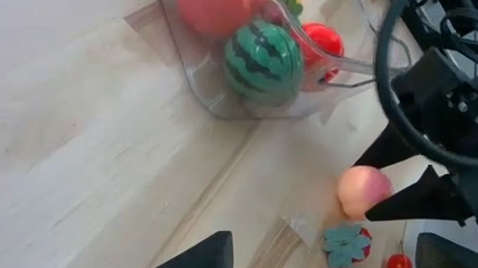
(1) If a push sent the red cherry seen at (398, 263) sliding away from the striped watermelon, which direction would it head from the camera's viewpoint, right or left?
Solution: right
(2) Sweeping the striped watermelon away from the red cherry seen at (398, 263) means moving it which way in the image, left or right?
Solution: left
